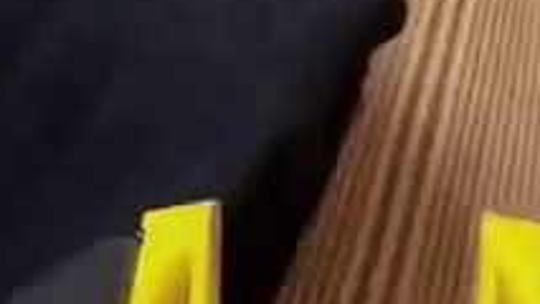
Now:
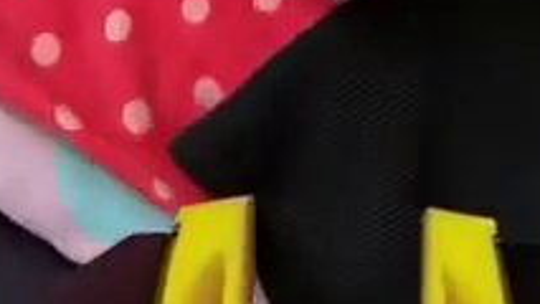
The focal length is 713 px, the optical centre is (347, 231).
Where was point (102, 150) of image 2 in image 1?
out of view
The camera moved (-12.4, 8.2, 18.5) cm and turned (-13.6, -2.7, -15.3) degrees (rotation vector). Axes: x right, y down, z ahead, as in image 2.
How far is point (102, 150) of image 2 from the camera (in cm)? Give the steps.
Same point in image 1: out of view, so can't triangulate
Estimated depth ≈ 16.6 cm
